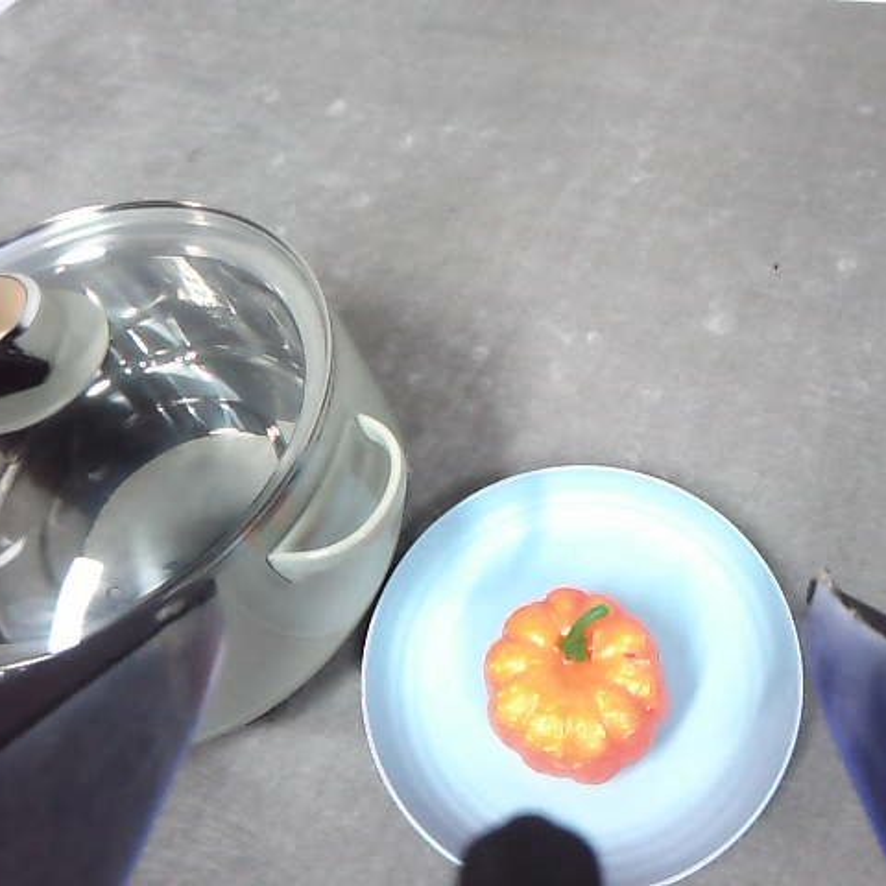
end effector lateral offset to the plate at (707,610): 93 mm to the right
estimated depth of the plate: 404 mm
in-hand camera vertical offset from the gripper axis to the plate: 151 mm down
